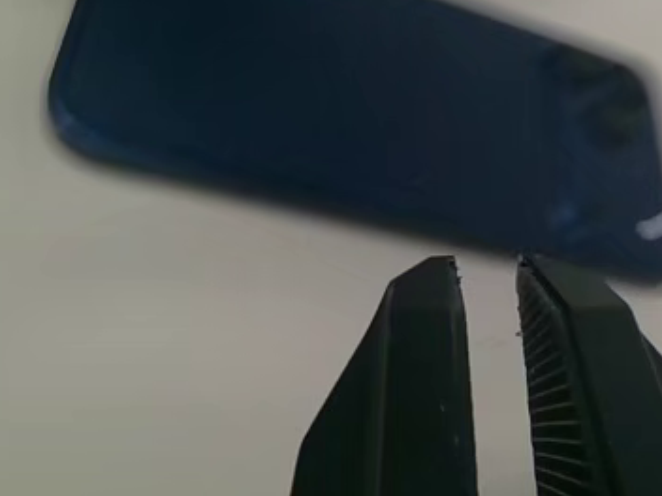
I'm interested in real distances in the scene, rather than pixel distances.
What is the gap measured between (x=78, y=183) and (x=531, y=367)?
0.347 feet

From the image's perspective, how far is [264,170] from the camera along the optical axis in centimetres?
16.6

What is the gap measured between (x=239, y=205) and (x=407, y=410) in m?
0.104

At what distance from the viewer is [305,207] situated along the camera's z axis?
16.7cm

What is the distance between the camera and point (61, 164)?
0.156m

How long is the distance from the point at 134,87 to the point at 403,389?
118 mm

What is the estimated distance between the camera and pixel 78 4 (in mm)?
169

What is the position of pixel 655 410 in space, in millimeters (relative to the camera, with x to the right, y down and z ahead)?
(28, 14, 62)

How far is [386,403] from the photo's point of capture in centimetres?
6.6

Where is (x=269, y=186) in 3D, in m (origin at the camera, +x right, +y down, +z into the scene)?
(-0.013, -0.013, 0.164)

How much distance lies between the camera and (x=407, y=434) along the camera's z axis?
63 millimetres

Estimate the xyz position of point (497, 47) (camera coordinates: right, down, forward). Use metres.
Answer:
(0.046, -0.056, 0.202)

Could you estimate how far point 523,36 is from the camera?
20.7 cm

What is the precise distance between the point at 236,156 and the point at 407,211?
0.132 ft

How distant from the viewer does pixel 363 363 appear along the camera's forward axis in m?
0.073

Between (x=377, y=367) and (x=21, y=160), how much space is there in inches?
4.30

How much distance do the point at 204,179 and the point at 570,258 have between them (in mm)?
89

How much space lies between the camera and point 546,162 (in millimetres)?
190
